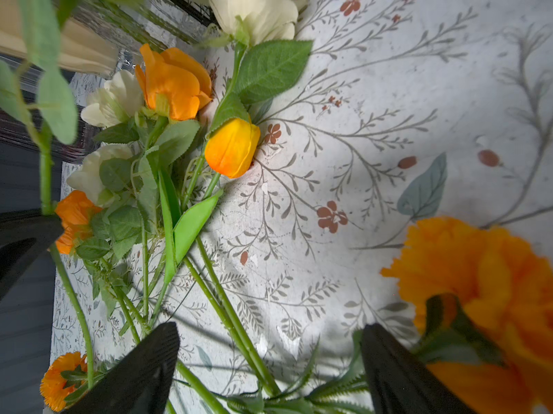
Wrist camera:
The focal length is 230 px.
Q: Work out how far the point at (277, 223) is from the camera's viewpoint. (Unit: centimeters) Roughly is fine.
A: ~17 centimeters.
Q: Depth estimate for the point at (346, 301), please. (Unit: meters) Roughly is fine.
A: ~0.14 meters.
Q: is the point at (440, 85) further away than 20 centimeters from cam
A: No.
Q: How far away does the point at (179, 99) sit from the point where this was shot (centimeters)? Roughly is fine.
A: ~21 centimeters.
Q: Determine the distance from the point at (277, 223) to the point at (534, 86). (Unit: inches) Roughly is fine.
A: ~6 inches.
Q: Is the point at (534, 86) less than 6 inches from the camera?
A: Yes.
